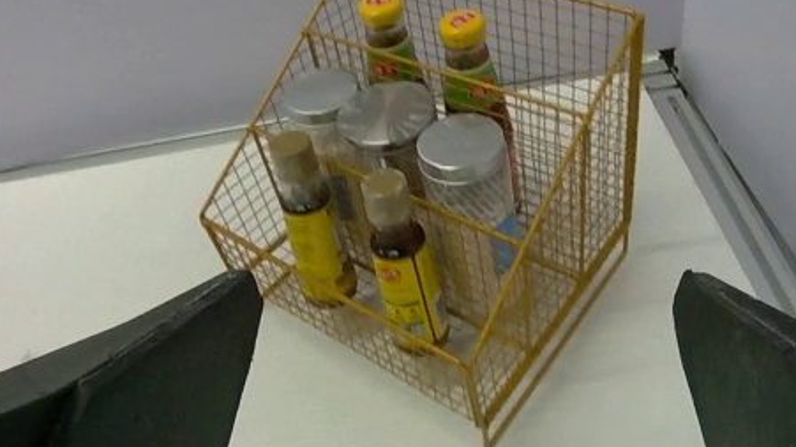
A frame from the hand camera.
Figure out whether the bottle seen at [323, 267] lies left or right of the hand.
Left.
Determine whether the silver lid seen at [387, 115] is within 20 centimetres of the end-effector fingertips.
Nope.
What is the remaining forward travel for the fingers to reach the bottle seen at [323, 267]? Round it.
~8 inches.
